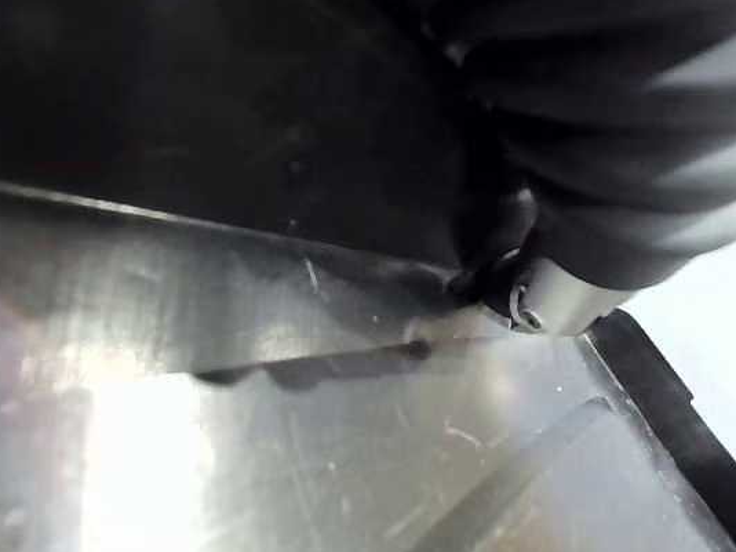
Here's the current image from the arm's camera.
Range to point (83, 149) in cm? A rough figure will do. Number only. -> 6
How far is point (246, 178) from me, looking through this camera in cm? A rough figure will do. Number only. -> 7
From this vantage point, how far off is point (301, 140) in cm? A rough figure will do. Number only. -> 7
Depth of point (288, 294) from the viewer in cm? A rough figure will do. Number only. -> 7
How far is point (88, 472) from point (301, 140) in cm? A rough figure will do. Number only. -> 5
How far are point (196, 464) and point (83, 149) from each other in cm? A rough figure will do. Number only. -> 4
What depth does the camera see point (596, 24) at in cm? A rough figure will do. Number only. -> 5
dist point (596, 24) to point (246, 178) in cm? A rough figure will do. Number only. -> 5
